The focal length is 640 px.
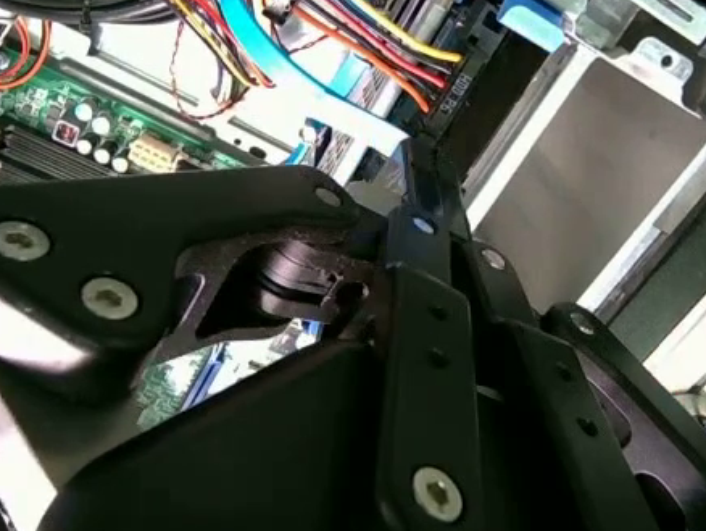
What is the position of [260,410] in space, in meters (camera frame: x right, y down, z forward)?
(-0.011, 0.017, 0.077)

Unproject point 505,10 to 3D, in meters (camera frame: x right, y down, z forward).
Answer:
(0.038, -0.063, 0.152)

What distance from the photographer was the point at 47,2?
23.9 cm

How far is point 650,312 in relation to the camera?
18.3 centimetres

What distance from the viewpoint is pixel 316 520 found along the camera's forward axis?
0.222 feet

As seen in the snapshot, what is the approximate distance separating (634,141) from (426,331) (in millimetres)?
178

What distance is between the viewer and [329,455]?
75mm

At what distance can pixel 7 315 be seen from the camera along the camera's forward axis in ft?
0.223

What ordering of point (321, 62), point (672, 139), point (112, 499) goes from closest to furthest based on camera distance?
point (112, 499) < point (672, 139) < point (321, 62)

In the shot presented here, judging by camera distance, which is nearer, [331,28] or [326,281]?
[326,281]

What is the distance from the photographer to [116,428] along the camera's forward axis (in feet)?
0.239

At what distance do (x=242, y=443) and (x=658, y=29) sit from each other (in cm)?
14.8

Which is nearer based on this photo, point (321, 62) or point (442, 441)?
point (442, 441)

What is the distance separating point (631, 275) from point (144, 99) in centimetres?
24.3

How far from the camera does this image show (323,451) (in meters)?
0.075

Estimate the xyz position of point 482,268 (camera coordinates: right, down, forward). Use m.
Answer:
(0.025, 0.001, 0.121)

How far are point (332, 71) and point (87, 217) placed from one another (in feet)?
0.803

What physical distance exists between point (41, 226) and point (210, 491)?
3.7 cm

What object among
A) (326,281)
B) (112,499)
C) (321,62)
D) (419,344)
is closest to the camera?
(112,499)

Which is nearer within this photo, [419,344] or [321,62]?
[419,344]

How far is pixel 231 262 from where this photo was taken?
0.323ft

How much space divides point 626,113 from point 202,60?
0.643 ft

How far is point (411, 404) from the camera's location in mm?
76
